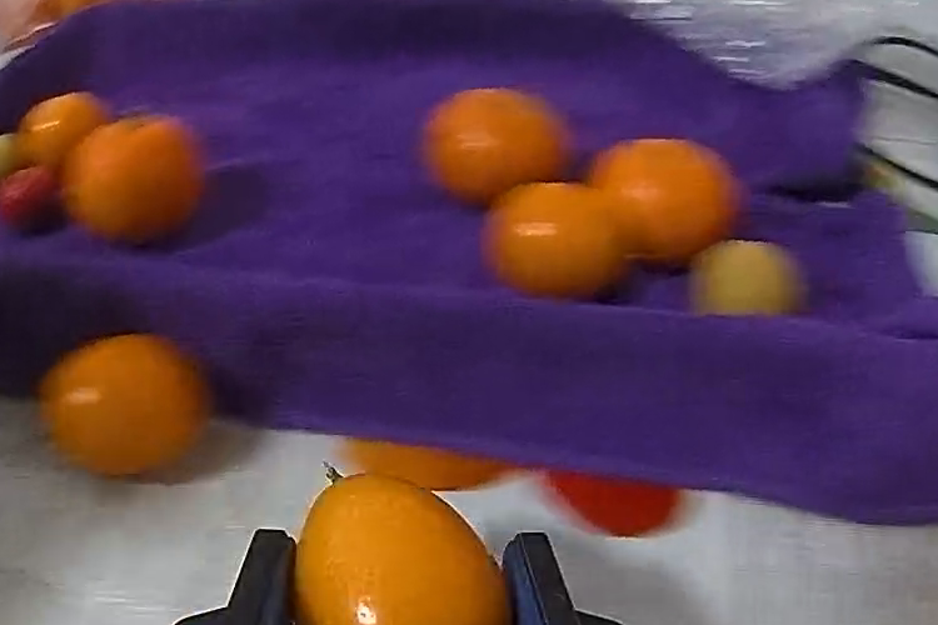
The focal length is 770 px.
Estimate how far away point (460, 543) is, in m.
0.11
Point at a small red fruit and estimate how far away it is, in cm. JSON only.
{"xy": [26, 193], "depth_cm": 23.7}
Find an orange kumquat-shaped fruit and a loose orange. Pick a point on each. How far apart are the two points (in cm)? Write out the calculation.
Orange kumquat-shaped fruit: at (402, 605), depth ≈ 9.8 cm
Loose orange: at (124, 403), depth ≈ 16.1 cm
Offset in the image plane ≈ 6.5 cm
Depth offset = 16.1 − 9.8 = 6.3 cm
Distance = √(offset in the image plane² + depth offset²) = √(6.5² + 6.3²) = 9.1 cm
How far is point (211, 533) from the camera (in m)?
0.16
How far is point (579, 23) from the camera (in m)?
0.29
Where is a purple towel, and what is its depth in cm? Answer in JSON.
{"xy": [385, 308], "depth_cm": 15.7}
